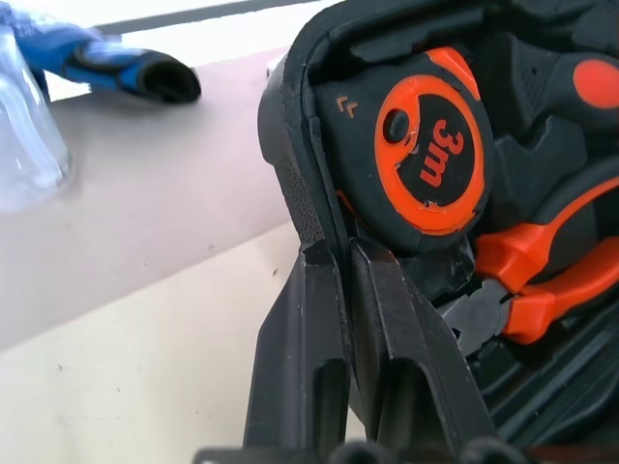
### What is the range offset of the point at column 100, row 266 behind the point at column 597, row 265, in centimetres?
roughly 7.9 centimeters

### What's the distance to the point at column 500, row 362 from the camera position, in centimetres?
roughly 13.5 centimeters

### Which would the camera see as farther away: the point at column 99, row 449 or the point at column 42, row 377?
the point at column 42, row 377

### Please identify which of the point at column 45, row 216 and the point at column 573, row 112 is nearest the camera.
the point at column 573, row 112

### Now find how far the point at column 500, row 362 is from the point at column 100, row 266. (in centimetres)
roughly 22.3 centimeters

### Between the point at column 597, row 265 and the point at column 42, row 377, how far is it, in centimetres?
roughly 25.5 centimeters

